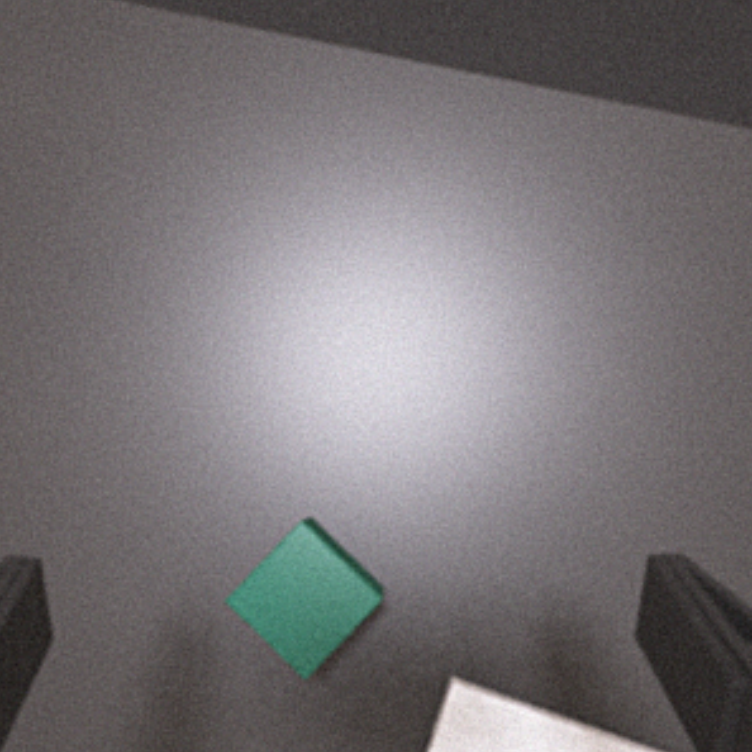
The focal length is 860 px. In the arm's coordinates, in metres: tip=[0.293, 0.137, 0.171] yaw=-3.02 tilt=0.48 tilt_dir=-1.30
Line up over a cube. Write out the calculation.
Cube: at (307, 596)
Where the gripper would land: (365, 548)
Error right in the picture ≈ -0.015 m
Error up in the picture ≈ -0.011 m
Picture right, in the arm's axes = (cos(yaw), sin(yaw)) = (cos(-3.02), sin(-3.02)) = (-0.993, -0.121)
Picture up, in the arm's axes = (-sin(yaw), cos(yaw)) = (0.121, -0.993)
Move = error right × picture right + error up × picture up = -0.015 × (-0.993, -0.121) + (-0.011) × (0.121, -0.993) = (0.014, 0.013) m
Goal = tip + move = (0.293, 0.137) + (0.014, 0.013) = (0.307, 0.150) m
Length of the move = √(0.014² + 0.013²) = 0.019 m
Lined up before the move (within 0.02 m)? 0.019 < 0.02, so yes
